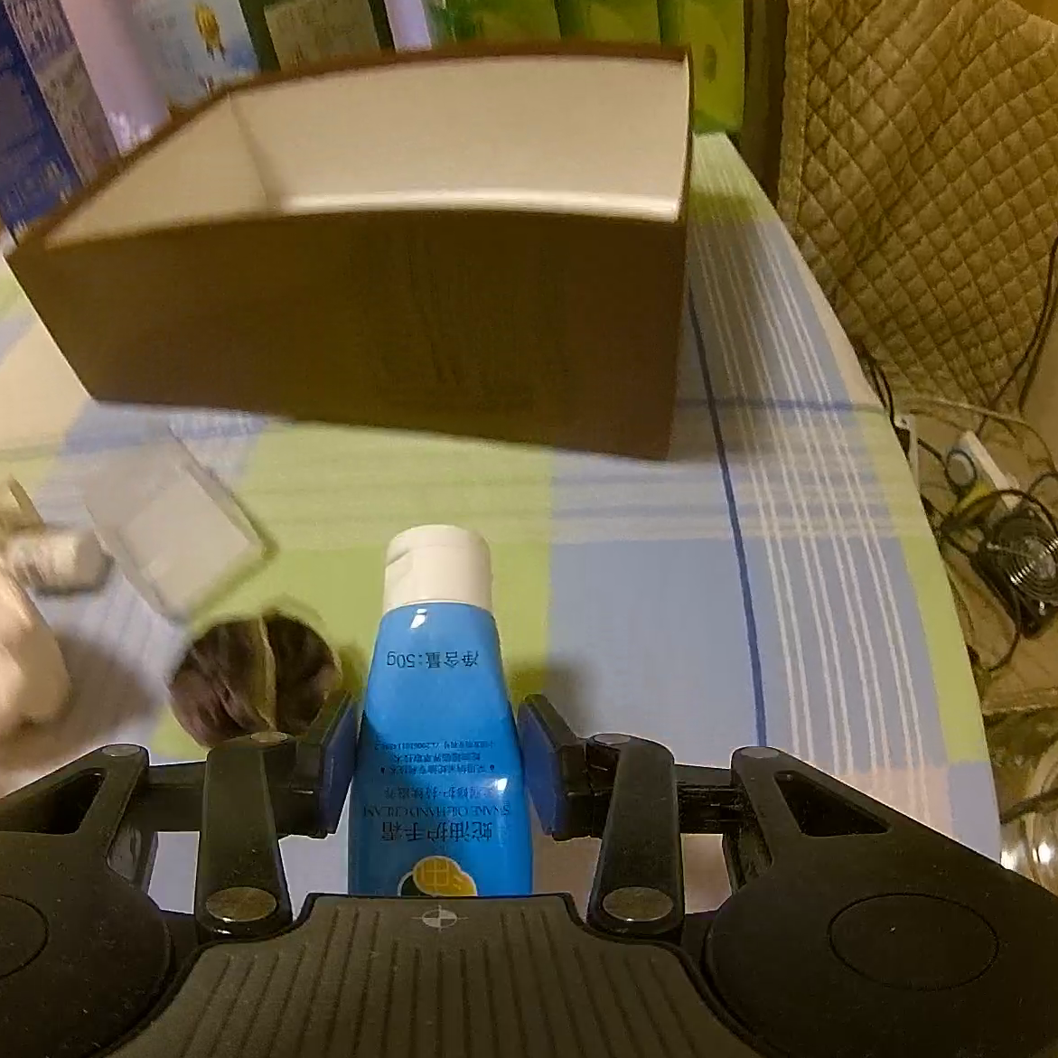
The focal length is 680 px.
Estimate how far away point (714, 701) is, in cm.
21.2
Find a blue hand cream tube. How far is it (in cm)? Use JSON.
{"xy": [436, 709], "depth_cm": 13.3}
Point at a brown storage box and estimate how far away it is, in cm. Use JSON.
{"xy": [369, 321], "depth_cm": 26.0}
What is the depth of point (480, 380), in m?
0.270
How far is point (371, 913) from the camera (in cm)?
5.7
